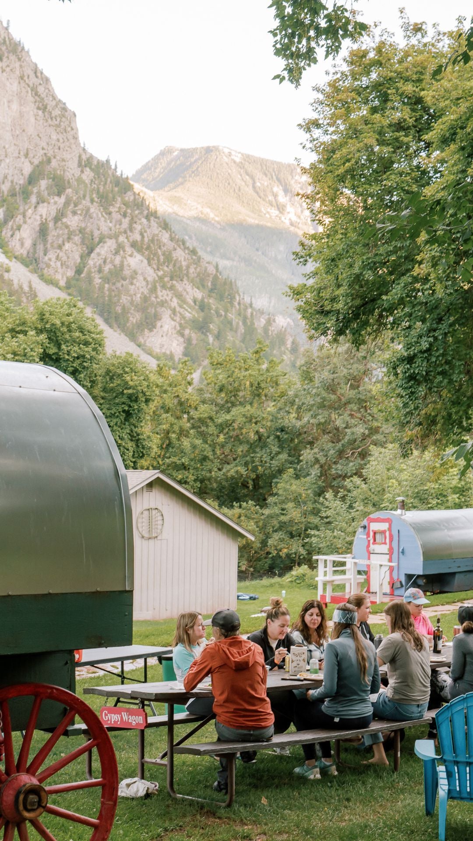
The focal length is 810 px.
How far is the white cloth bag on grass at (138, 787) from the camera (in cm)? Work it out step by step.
Edge pixels: (118, 788), (158, 788)
Real span: about 31.2 cm
Span in pixels = 158 - 118 = 40 px
Depth = focal length * real span / span in pixels = 810 * 31.2 / 40 = 631.8 cm
